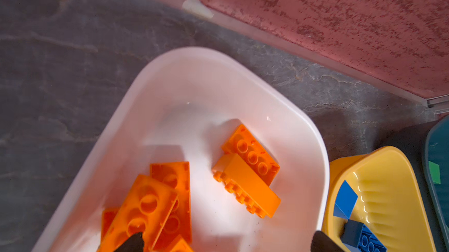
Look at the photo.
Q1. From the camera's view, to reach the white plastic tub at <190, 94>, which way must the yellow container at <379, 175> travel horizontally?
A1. Left

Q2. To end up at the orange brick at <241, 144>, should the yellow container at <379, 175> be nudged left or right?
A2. Left

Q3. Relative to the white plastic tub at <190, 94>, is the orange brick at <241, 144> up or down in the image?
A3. Down

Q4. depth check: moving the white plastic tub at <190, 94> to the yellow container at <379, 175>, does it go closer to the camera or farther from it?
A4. Farther

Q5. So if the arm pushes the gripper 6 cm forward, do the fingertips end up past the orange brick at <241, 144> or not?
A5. No

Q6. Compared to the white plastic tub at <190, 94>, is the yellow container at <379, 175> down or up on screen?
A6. Down

